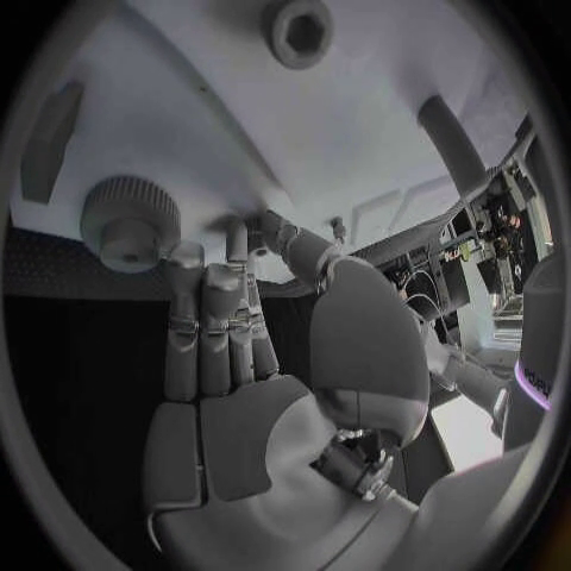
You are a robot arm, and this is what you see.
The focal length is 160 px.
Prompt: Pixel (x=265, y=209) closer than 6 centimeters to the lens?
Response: Nope

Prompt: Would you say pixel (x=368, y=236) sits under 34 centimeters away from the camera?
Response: Yep

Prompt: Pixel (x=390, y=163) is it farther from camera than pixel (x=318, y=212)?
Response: Nope

